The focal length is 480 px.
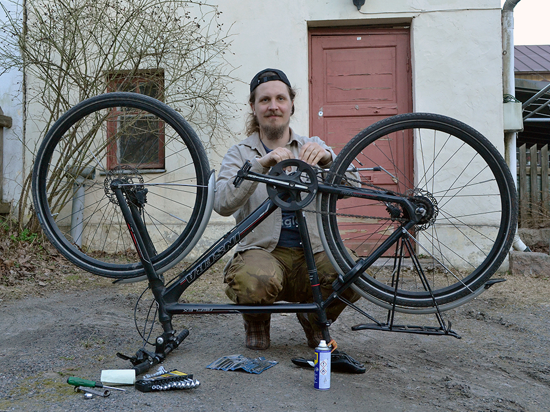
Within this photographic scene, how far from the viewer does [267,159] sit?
222cm

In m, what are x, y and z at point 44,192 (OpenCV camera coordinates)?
(-1.14, -0.06, 2.37)

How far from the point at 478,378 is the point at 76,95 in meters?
4.93

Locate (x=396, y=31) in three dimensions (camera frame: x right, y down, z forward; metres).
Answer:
(1.36, -1.96, 5.40)

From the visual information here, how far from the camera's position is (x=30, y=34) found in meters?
5.30

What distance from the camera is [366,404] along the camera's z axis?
5.71 ft

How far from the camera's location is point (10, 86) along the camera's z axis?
5694 millimetres

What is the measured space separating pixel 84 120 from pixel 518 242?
15.9 feet

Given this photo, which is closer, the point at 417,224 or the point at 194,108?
the point at 417,224

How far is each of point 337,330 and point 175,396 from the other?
1409 millimetres

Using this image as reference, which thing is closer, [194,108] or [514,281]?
[514,281]

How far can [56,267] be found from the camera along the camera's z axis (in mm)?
4690

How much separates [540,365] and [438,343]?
1.77 ft

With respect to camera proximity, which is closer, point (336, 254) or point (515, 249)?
point (336, 254)

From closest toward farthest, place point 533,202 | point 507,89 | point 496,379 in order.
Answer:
point 496,379, point 507,89, point 533,202

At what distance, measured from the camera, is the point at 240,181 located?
86.2 inches

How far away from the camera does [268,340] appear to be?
245cm

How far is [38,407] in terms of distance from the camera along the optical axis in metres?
1.65

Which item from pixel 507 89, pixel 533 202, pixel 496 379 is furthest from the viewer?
pixel 533 202

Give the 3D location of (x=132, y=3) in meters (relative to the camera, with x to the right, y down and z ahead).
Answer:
(-1.50, -2.13, 5.04)

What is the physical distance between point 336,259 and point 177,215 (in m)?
3.61

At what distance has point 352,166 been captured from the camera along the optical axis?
2.32 meters

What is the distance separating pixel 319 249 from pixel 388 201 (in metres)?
0.54
